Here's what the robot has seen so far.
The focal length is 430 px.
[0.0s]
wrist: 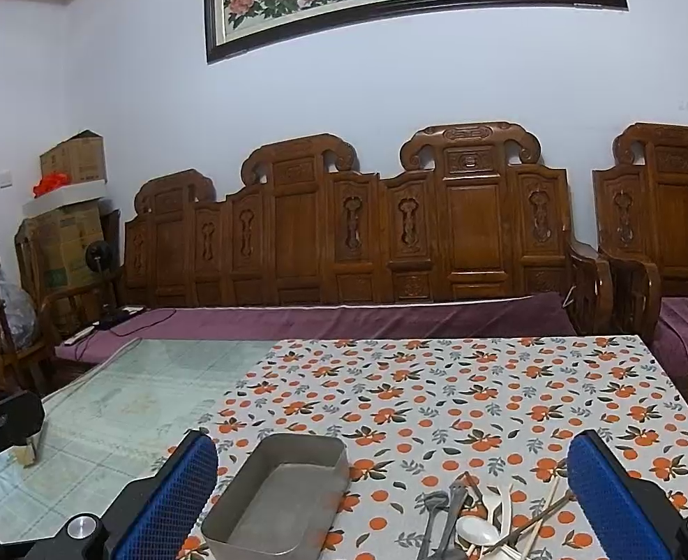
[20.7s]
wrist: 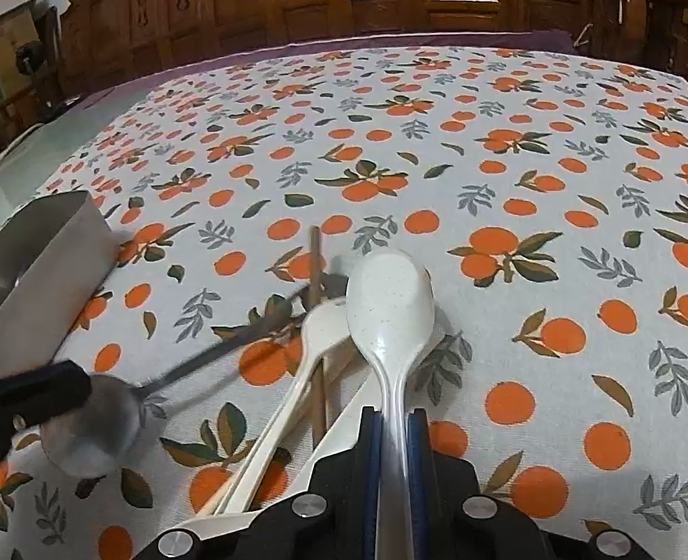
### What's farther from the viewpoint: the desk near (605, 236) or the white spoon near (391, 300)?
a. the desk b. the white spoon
a

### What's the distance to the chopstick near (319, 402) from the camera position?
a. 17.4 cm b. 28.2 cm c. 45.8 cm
a

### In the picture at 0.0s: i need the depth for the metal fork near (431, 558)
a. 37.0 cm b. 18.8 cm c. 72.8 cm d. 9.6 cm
a

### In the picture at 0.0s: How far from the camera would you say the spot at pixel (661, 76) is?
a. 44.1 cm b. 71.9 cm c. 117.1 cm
c

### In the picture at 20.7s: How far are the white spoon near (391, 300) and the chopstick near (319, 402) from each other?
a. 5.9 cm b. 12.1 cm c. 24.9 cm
a

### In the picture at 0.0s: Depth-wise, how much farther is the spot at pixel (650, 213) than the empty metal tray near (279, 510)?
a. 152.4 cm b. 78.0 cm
b

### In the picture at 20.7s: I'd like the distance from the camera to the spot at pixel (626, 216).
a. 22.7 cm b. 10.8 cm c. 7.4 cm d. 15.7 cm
a

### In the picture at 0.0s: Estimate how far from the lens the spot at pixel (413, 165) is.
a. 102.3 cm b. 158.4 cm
b

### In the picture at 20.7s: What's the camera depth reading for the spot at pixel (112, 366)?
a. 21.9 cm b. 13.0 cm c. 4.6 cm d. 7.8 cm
a

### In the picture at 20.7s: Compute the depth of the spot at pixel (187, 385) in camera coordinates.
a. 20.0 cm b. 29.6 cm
a

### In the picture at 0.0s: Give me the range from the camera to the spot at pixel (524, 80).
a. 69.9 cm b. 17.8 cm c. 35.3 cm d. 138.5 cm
d

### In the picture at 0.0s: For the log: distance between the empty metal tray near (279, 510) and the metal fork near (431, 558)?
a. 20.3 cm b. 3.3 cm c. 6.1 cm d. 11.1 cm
a

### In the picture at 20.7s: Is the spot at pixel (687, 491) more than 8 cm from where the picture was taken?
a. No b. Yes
b

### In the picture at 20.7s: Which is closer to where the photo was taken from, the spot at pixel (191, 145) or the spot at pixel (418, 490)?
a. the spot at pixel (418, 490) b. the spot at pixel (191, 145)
a

